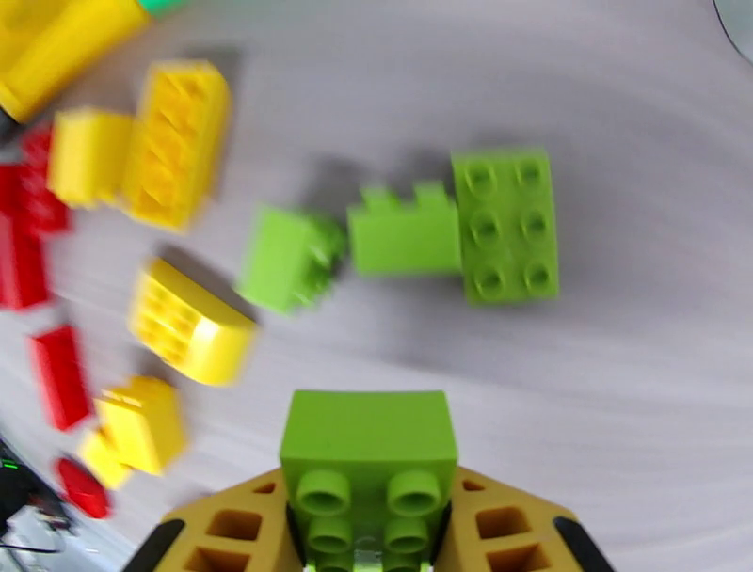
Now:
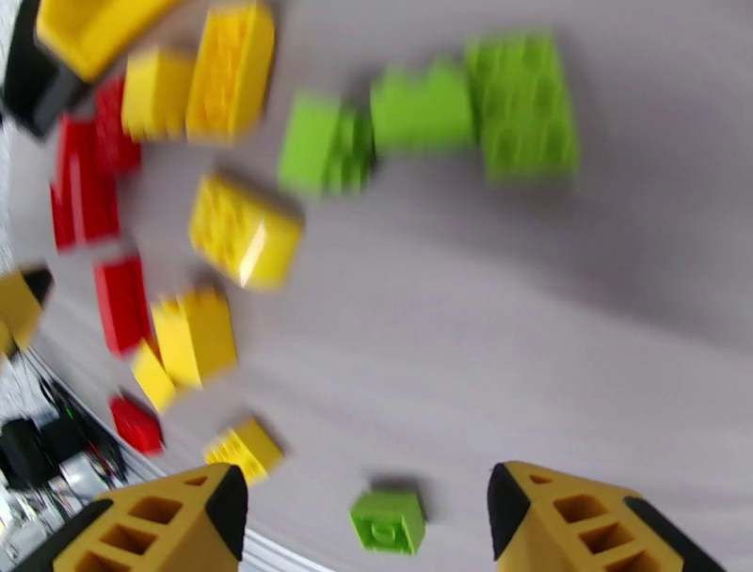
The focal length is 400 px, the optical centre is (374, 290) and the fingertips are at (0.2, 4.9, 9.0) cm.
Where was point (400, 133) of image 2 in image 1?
[381, 264]
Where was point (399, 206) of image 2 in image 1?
[366, 318]
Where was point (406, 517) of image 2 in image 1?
out of view
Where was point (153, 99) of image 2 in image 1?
[88, 172]
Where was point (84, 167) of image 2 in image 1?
[13, 226]
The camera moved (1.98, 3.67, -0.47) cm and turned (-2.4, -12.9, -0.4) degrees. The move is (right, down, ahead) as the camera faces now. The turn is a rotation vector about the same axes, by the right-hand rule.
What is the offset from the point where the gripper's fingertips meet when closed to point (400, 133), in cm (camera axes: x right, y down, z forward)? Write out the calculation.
In image 1: (381, 264)
Lens distortion: too large to triangulate
Depth ≈ 11.5 cm
Right of the camera ≈ 0.8 cm
Down from the camera ≈ -4.8 cm
From the fingertips = (right, down, depth) - fingertips = (0.8, -4.8, 11.5) - (0.2, 4.9, 9.0) = (0.6, -9.7, 2.5) cm
Between the fingers? no
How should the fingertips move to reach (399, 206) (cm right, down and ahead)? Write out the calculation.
In image 1: (366, 318)
Lens distortion: small
With the camera's turn undone = (366, 318) rotated by (2.4, 12.9, 0.4) degrees = (457, 302)
Shift in y = 302 - 206 = 96 px
Pixels from centre = 302 - 290 = 12 px
Depth = (focal length × move down - pixels from centre × move ahead) / shift = (400 × 3.67 - 12 × (-0.47)) / 96 = (1468 - (-5.64)) / 96 = 1473.64 / 96 = 15.4 cm
Right of the camera = (x - centre x) × depth / focal length = (399 - 374) × 15.4 / 400 = 1.0 cm
Down from the camera = (y - centre y) × depth / focal length = (206 - 290) × 15.4 / 400 = -3.2 cm
From the fingertips = (right, down, depth) - fingertips = (1.0, -3.2, 15.4) - (0.2, 4.9, 9.0) = (0.8, -8.1, 6.4) cm
Between the fingers? no
